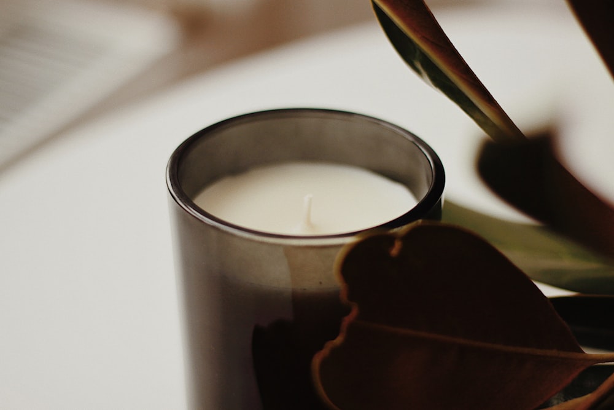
Input: Depth of the candle near [306, 198] from the viewer? I need it in mm.
Output: Approximately 279 millimetres
